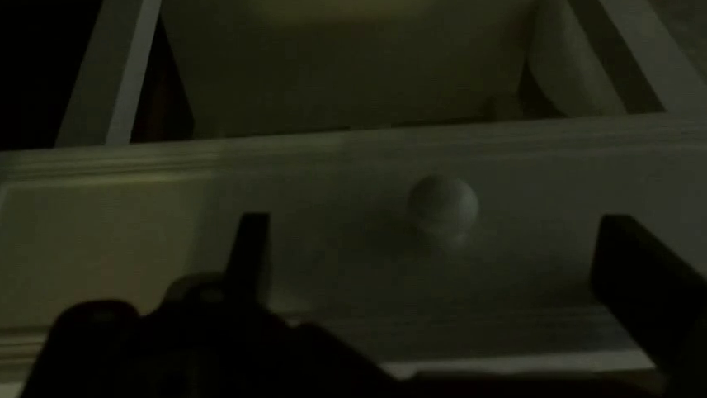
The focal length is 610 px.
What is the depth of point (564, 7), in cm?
51.2
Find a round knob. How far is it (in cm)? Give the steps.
Position in the image: (441, 201)
Opposite edges: (432, 238), (452, 178)
Apparent span = sqrt((452 - 432)^2 + (238 - 178)^2) = 63 px
Real span ≈ 1.9 cm
Distance = focal length * real span / apparent span = 610 * 1.9 / 63 = 18.4 cm
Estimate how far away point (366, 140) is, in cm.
20.3
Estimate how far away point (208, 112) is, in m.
0.610
